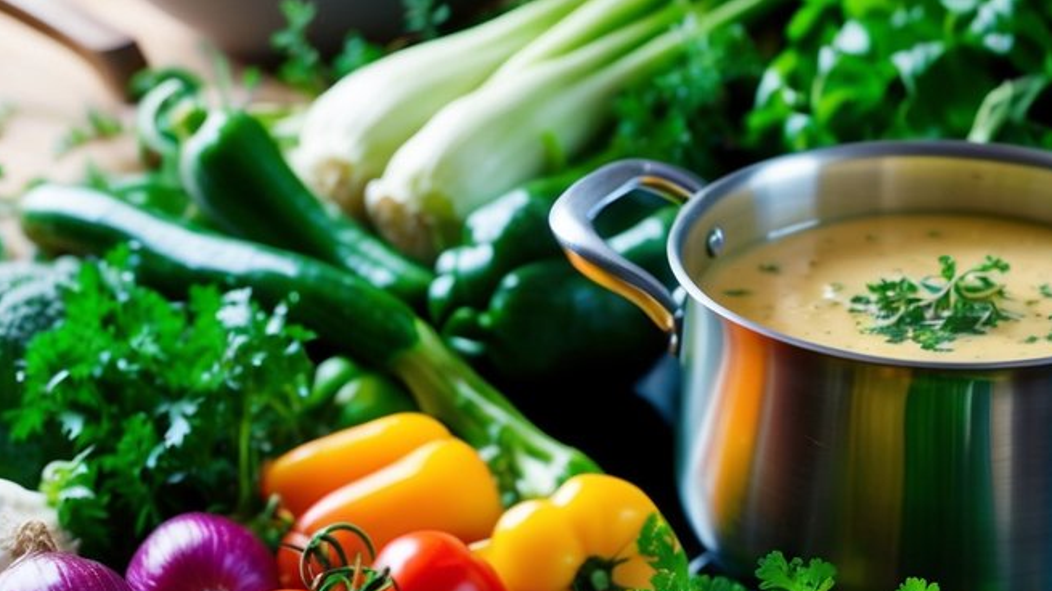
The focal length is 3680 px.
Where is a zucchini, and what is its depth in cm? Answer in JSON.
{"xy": [318, 312], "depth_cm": 139.8}
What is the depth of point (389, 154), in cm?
151.7
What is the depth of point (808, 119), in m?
1.497
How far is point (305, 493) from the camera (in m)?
1.336
